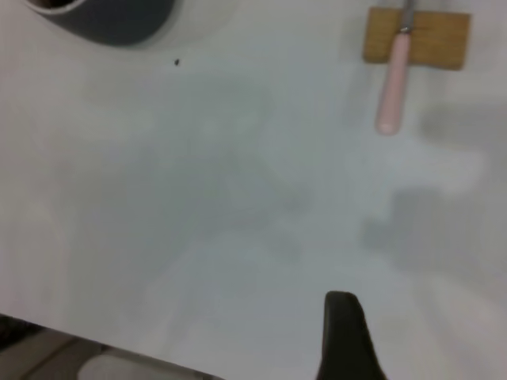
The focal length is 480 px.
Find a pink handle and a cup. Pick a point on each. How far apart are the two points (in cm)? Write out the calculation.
Pink handle: pixel (391, 100), depth ~ 29.4 cm
Cup: pixel (104, 21), depth ~ 33.1 cm
Gap in the image plane ~ 19.4 cm
Depth gap = 33.1 - 29.4 = 3.7 cm
Distance = sqrt(gap in the image plane**2 + depth gap**2) = sqrt(19.4**2 + 3.7**2) = 19.7 cm
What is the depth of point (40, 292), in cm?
43.7
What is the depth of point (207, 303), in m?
0.386
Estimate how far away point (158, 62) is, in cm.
38.4
